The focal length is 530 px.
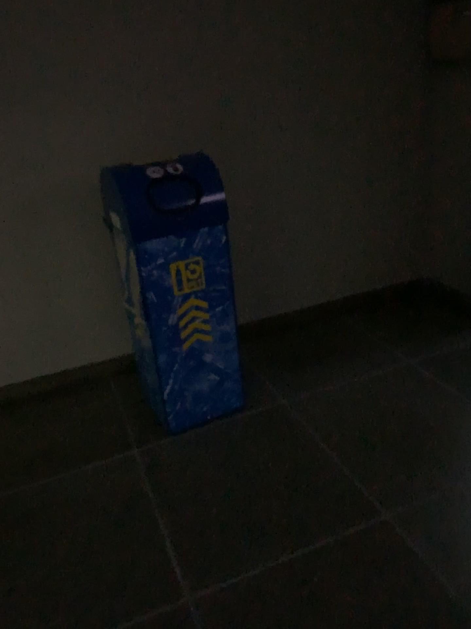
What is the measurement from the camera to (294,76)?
2551 mm

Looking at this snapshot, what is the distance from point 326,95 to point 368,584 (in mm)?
2173

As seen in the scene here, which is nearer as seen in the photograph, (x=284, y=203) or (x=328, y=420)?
(x=328, y=420)

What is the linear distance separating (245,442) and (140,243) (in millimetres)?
892

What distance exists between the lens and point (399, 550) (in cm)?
159

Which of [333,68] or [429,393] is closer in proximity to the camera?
[429,393]

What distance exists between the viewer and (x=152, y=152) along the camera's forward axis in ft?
7.90

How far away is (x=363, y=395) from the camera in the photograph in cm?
233

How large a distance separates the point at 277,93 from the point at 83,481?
76.5 inches

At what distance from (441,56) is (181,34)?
1344 millimetres

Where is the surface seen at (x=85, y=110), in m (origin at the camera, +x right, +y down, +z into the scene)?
(-0.64, -0.84, 2.26)

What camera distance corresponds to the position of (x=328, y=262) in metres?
3.00

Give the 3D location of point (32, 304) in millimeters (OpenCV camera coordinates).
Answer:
(-949, -14, 2467)

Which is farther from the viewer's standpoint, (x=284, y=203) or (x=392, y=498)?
(x=284, y=203)

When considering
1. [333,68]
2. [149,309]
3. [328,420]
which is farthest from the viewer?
[333,68]

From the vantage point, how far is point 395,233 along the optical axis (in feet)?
10.2

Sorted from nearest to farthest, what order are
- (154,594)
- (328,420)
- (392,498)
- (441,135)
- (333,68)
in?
(154,594) < (392,498) < (328,420) < (333,68) < (441,135)

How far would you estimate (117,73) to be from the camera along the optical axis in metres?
2.25

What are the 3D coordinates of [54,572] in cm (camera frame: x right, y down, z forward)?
(-56, 82, 163)

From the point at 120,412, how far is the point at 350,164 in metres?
1.75

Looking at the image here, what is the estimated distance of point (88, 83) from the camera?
2225 mm

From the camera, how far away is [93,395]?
2529 millimetres

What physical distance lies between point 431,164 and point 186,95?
1470 mm
